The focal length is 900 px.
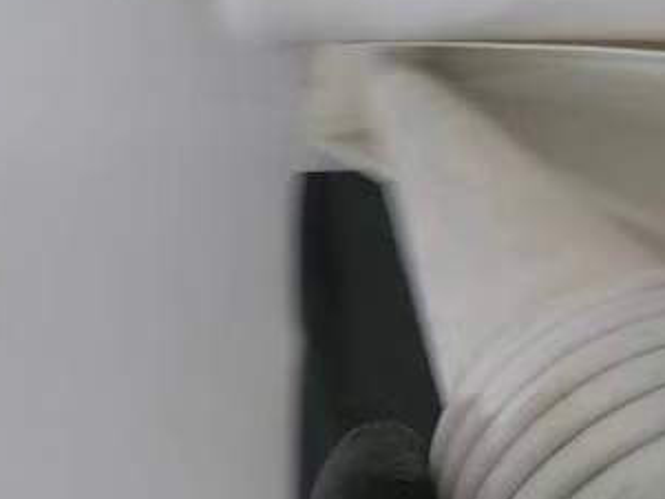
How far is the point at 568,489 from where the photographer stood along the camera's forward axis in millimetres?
62

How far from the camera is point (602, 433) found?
63mm

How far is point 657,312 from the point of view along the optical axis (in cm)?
7.0

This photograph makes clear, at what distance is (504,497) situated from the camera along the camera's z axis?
0.216ft

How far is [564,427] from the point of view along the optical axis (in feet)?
0.217

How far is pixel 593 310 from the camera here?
7.3 cm
